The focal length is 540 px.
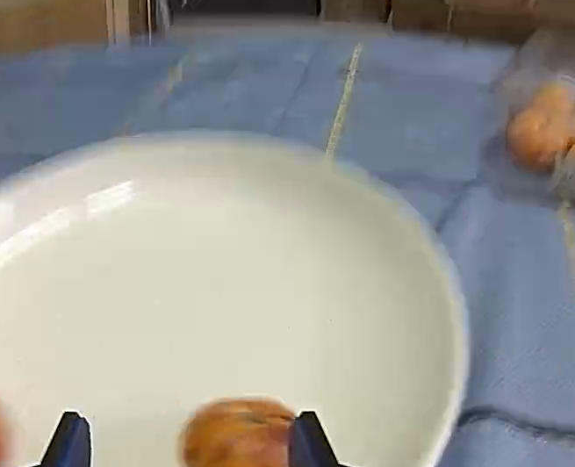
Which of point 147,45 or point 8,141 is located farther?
point 147,45

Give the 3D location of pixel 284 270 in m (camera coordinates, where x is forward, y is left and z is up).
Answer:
(0.254, 0.001, -0.017)

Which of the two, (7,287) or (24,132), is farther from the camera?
(24,132)

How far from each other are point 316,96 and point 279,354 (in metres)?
0.259

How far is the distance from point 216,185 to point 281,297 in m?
0.082

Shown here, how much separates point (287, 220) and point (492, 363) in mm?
121

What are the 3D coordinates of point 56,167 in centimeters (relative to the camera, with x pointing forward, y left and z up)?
(28.5, 12.9, 4.0)

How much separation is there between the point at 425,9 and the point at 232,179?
3.404ft

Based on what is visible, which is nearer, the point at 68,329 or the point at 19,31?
the point at 68,329

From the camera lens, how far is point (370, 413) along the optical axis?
0.610 ft

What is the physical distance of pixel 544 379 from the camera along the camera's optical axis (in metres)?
0.208

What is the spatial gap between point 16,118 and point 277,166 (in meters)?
0.293

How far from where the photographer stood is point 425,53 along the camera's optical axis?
49.3 cm

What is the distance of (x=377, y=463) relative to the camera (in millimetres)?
161

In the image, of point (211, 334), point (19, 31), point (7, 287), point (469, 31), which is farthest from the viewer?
point (19, 31)

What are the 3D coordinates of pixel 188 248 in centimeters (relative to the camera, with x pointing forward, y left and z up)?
(27.0, 5.0, -0.8)

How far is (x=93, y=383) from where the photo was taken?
0.206 meters

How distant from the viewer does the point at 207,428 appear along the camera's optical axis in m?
0.155

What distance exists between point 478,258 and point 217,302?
0.445ft

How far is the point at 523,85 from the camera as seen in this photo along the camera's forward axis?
331mm

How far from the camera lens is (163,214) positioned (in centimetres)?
28.5

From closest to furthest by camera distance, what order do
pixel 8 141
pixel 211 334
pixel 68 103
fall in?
1. pixel 211 334
2. pixel 8 141
3. pixel 68 103

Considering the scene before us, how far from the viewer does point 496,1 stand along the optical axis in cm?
106.2
